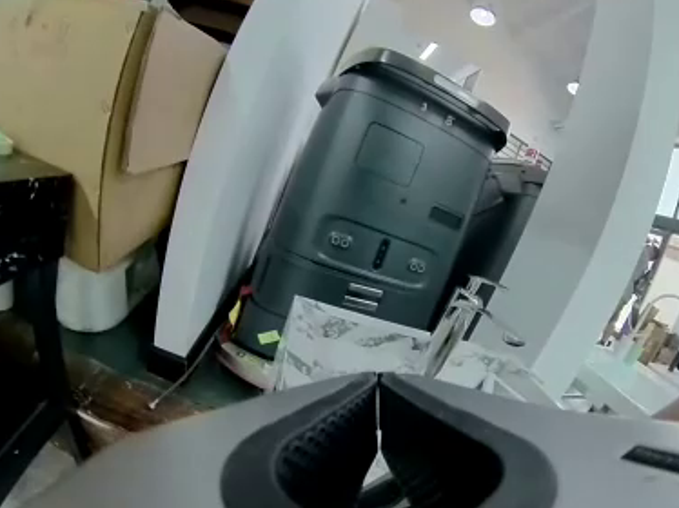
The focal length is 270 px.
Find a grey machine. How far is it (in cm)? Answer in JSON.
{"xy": [394, 209], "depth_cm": 71.1}
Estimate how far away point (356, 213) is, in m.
0.692
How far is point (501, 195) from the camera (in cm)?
101.9
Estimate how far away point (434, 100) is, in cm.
65.9
